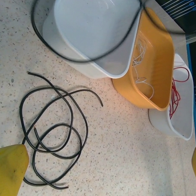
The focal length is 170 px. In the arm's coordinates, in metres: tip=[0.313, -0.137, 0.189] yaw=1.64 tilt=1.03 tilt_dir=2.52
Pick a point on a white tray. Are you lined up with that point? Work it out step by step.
White tray: at (90, 25)
Where the gripper would land if lowered vertically: (9, 143)
Gap right in the image ≈ 0.116 m
Gap up in the image ≈ 0.234 m
Image right, in the arm's axes = (cos(yaw), sin(yaw)) = (cos(1.64), sin(1.64)) = (-0.069, 0.998)
Image up, in the arm's axes = (-sin(yaw), cos(yaw)) = (-0.998, -0.069)
Move = gap right × image right + gap up × image up = 0.116 × (-0.069, 0.998) + 0.234 × (-0.998, -0.069) = (-0.242, 0.100) m
Goal = tip + move = (0.313, -0.137) + (-0.242, 0.100) = (0.071, -0.037) m
Length of the move = √((-0.242)² + 0.100²) = 0.262 m
Lined up (within 0.02 m)? 0.262 ≥ 0.02, so no
